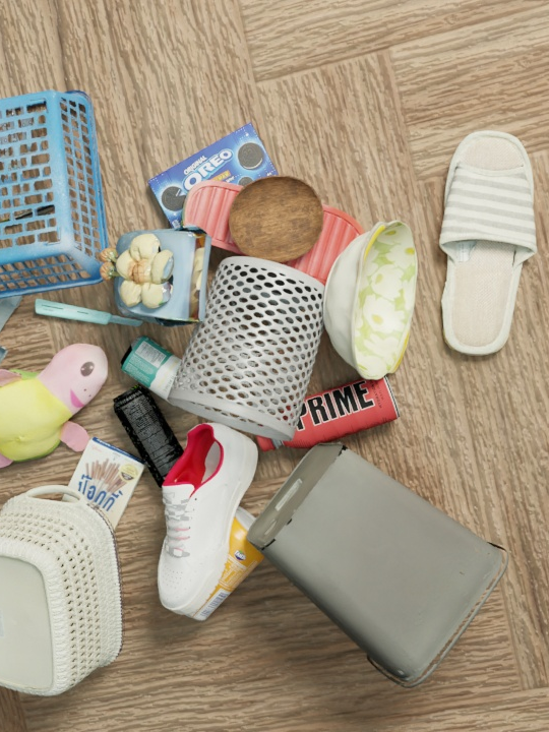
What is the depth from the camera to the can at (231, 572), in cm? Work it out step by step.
Edge pixels: (248, 512), (202, 620)
True size across the view ≈ 15.1 cm
Size in pixels = √((248 - 202)² + (620 - 512)²) = 117 px
Focal length ≈ 930 px
Depth = focal length × true size / size in pixels = 930 × 15.1 / 117 = 120.0 cm
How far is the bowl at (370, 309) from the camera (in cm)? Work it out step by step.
Edge pixels: (380, 222), (362, 377)
True size across the view ≈ 18.6 cm
Size in pixels = √((380 - 362)² + (377 - 222)²) = 156 px
Depth = focal length × true size / size in pixels = 930 × 18.6 / 156 = 110.9 cm
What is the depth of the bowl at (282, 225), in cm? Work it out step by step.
Edge pixels: (228, 218), (323, 218)
True size across the view ≈ 11.4 cm
Size in pixels = 323 - 228 = 95 px
Depth = focal length × true size / size in pixels = 930 × 11.4 / 95 = 111.6 cm
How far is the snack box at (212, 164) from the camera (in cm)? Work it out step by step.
Edge pixels: (157, 206), (265, 147)
True size across the view ≈ 15.5 cm
Size in pixels = √((265 - 157)² + (206 - 147)²) = 123 px
Depth = focal length × true size / size in pixels = 930 × 15.5 / 123 = 117.2 cm
